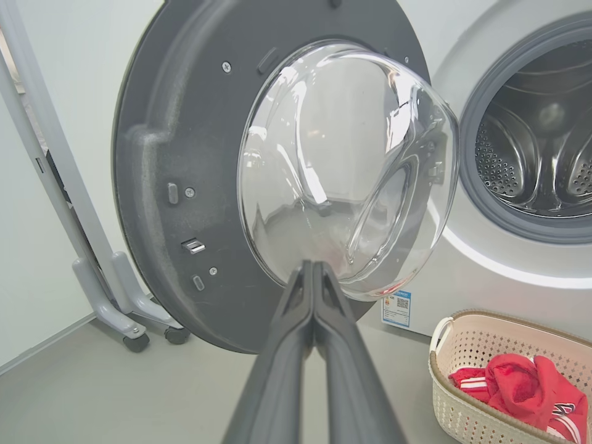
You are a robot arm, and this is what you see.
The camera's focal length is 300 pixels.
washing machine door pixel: column 171, row 155
